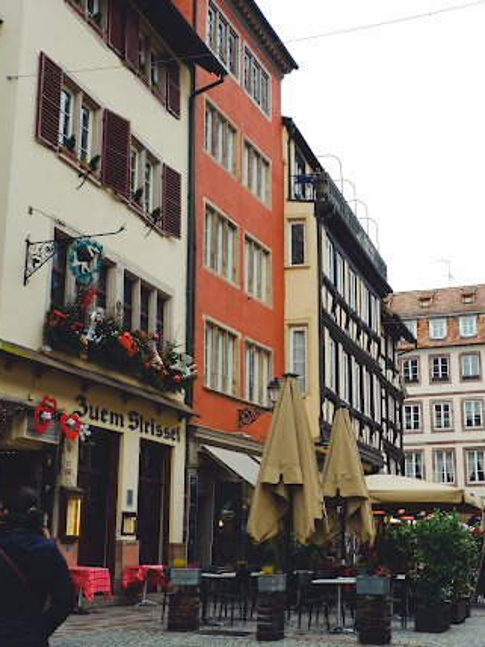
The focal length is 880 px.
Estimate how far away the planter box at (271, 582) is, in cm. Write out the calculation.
Endpoints: (257, 583), (286, 583)
Actual size ≈ 36.9 cm
Size in the image = 286 − 257 = 29 px
Distance = focal length × actual size / size in the image = 880 × 36.9 / 29 = 1119.7 cm
